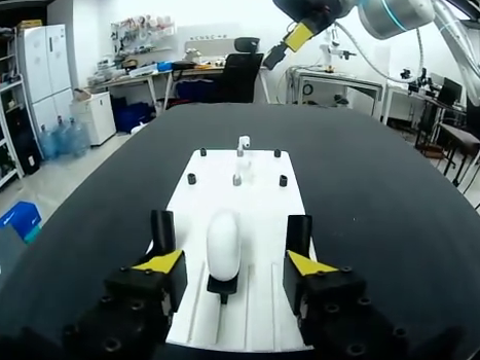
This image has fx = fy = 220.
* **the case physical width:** 2.2 cm
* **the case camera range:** 13.7 cm
